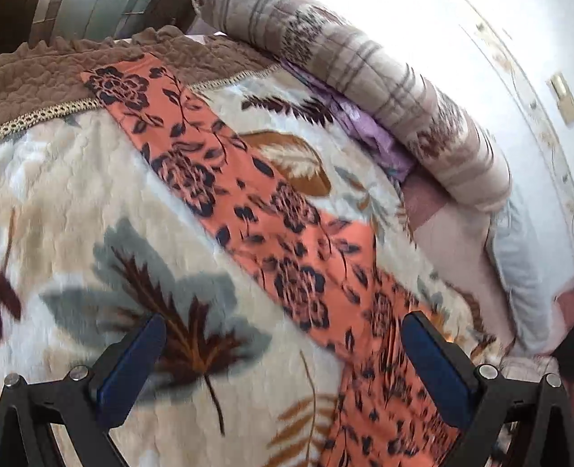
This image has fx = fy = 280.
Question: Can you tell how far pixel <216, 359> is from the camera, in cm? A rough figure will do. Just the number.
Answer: 17

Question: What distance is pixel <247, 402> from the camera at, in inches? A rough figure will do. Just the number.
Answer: 7

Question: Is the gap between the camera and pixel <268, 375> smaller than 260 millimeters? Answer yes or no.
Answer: yes

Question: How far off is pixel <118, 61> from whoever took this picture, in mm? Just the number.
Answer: 234

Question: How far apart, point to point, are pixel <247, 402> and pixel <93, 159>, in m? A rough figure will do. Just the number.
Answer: 0.22

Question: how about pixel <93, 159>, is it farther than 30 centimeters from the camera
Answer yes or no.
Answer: no

